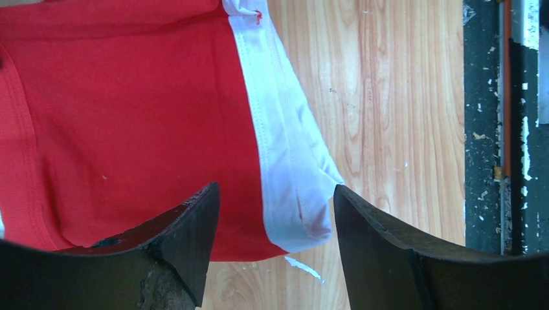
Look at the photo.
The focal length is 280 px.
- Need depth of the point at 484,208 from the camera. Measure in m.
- 0.209 meters
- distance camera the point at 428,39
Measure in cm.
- 18.5 centimeters
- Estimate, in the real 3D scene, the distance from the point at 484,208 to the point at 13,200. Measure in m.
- 0.327 meters
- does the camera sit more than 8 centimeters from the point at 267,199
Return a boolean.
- true
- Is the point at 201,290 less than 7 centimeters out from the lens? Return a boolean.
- false
